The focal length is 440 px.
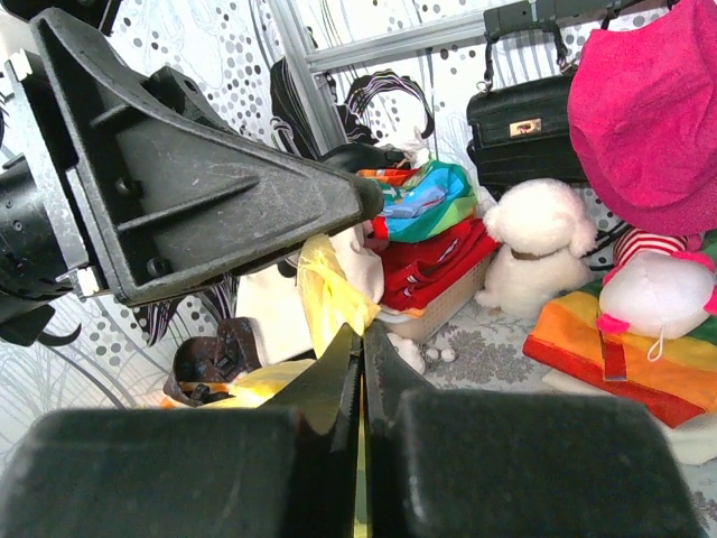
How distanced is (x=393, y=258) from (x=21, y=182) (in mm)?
560

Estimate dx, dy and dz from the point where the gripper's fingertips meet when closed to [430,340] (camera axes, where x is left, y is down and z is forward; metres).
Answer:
(-0.115, 0.088, 0.562)

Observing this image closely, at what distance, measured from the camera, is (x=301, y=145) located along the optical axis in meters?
0.881

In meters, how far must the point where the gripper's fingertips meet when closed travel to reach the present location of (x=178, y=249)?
0.071

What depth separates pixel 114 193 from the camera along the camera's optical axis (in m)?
0.146

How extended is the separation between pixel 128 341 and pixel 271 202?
0.643m

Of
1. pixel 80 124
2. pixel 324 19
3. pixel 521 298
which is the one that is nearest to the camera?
pixel 80 124

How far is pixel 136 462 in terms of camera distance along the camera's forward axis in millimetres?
31

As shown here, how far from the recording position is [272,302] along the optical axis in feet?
2.449

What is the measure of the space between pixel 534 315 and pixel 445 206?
22.5 cm

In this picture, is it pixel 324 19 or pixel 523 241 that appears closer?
pixel 523 241

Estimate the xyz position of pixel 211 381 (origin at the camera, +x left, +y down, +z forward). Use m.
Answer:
(0.239, 0.171, 0.697)

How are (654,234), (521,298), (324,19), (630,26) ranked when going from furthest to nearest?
1. (324,19)
2. (521,298)
3. (654,234)
4. (630,26)

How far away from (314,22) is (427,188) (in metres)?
0.359

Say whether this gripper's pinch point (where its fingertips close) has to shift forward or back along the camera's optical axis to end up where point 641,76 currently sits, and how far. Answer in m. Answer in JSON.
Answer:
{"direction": "forward", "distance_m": 0.262}

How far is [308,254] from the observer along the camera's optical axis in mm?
151

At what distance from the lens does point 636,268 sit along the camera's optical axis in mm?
549

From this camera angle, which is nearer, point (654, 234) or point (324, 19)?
point (654, 234)

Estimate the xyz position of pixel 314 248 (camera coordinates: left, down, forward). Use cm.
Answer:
(1.6, -0.9, 14.9)

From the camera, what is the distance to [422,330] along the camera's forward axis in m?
0.672

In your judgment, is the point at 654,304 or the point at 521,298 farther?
the point at 521,298

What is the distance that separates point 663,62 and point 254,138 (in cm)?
61.8

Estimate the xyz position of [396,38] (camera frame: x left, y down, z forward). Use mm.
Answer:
(-56, -373, 681)

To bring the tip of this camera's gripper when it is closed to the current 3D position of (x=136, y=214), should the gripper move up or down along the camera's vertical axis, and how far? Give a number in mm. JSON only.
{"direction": "up", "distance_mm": 39}

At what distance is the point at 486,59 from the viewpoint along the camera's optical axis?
587 millimetres

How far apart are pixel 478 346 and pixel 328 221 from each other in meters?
0.586

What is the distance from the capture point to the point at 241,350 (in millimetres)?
684
